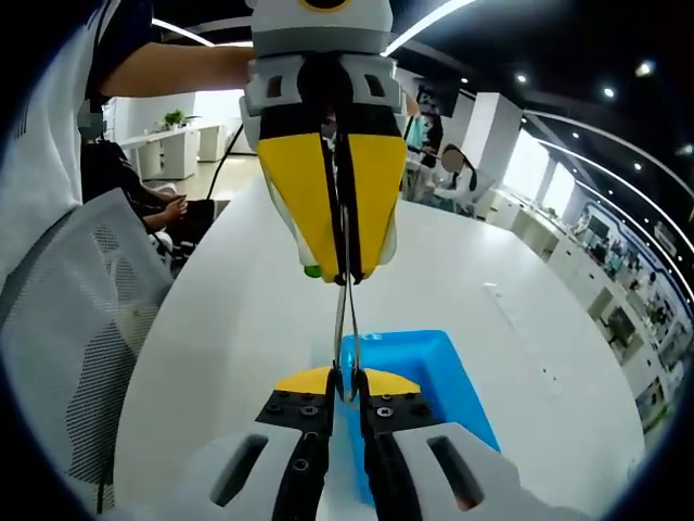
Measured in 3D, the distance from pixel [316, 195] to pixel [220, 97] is 4.721m.
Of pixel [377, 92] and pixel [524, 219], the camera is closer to pixel [377, 92].
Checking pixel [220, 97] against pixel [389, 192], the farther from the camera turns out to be pixel [220, 97].
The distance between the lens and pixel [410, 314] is 0.328m.
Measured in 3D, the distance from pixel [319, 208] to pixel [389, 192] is 0.023m.
